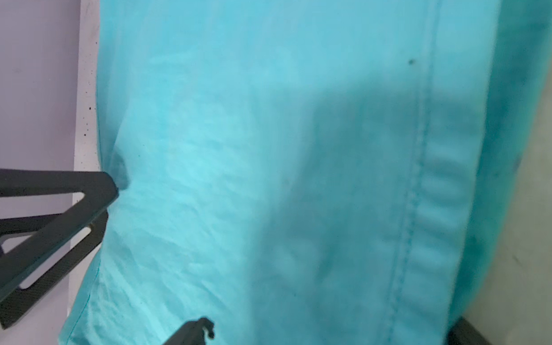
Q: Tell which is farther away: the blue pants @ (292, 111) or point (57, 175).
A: point (57, 175)
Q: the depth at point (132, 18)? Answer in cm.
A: 21.6 cm
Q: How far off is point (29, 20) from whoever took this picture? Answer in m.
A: 0.425 m
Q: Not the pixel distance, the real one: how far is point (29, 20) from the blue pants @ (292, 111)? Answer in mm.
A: 471 mm
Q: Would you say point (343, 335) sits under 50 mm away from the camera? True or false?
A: false
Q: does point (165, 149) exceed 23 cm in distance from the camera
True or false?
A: false
